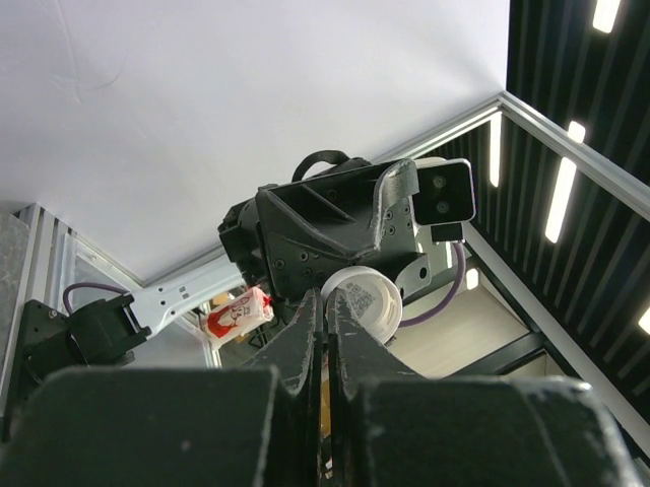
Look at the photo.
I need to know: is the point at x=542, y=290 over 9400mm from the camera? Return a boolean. False
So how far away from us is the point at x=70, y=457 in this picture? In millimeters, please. 32mm.
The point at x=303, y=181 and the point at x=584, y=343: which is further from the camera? The point at x=584, y=343.
